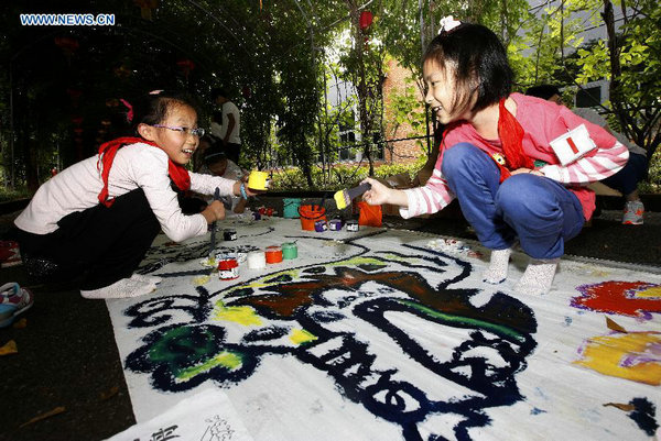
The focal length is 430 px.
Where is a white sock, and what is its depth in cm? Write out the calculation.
Position in the image: (120, 289)
Edges: (80, 295), (155, 285)
Size in the image = sqrt((155 - 80)^2 + (295 - 285)^2) = 76 px
Physical size: about 19.0 cm
Distance from the camera = focal length * physical size / size in the image = 430 * 19.0 / 76 = 107.5 cm
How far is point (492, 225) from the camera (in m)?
1.023
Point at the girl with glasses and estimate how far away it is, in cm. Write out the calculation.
Position in the image: (122, 204)
Edges: (32, 274), (199, 129)
Size in the image = sqrt((199 - 32)^2 + (274 - 129)^2) = 221 px
Physical size: about 54.1 cm
Distance from the camera = focal length * physical size / size in the image = 430 * 54.1 / 221 = 105.3 cm
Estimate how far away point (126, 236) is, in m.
1.101
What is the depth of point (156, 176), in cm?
100.4
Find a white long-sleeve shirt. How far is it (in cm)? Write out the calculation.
Position in the image: (120, 183)
Edges: (32, 198), (233, 185)
Size in the image = sqrt((233 - 32)^2 + (198 - 185)^2) = 201 px
Physical size: about 47.6 cm
Distance from the camera = focal length * physical size / size in the image = 430 * 47.6 / 201 = 101.8 cm
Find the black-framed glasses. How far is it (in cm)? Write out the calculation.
Position in the image: (183, 130)
Edges: (152, 125), (203, 133)
Size in the image = sqrt((203 - 152)^2 + (133 - 125)^2) = 52 px
Physical size: about 13.2 cm
Distance from the camera = focal length * physical size / size in the image = 430 * 13.2 / 52 = 109.2 cm
